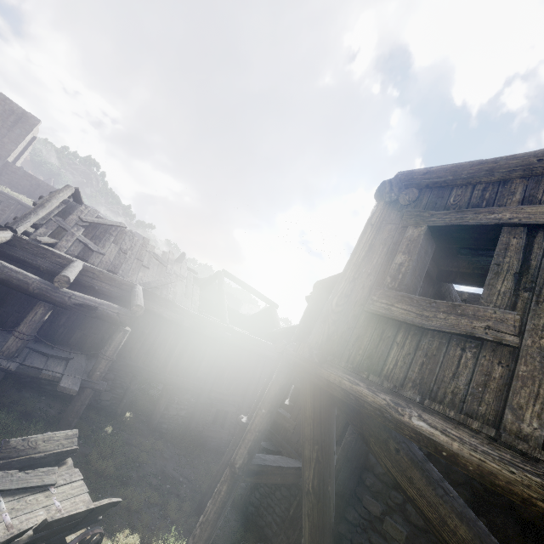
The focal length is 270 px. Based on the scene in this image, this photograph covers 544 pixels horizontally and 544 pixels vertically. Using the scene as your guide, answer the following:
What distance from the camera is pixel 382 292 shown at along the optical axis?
311cm

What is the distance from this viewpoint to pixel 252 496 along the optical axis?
10.1 metres

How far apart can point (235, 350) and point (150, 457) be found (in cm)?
543

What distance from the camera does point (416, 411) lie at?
231 centimetres

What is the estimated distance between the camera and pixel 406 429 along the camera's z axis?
2.29m

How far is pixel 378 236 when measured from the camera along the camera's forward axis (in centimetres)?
367

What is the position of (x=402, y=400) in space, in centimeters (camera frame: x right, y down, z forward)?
(117, 115, 243)

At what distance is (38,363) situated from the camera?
26.4ft

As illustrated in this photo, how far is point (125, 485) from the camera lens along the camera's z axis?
7855 millimetres

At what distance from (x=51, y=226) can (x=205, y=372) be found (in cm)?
905

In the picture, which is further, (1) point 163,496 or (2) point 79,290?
(2) point 79,290

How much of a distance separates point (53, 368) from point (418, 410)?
9.89 m

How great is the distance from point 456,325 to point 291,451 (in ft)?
23.4

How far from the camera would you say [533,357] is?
2062 millimetres

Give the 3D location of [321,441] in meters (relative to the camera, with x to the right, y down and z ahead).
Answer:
(0.63, 2.14, 3.44)

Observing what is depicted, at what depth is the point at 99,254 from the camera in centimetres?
1180

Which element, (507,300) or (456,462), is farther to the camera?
(507,300)

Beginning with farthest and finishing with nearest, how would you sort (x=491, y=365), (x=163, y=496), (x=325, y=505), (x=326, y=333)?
1. (x=163, y=496)
2. (x=325, y=505)
3. (x=326, y=333)
4. (x=491, y=365)

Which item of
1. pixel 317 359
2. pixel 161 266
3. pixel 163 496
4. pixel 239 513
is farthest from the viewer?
pixel 161 266

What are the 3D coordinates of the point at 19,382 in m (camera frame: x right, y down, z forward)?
(-8.66, 3.78, 9.35)

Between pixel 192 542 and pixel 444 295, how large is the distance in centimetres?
729

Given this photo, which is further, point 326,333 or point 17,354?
point 17,354

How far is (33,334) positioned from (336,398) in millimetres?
8965
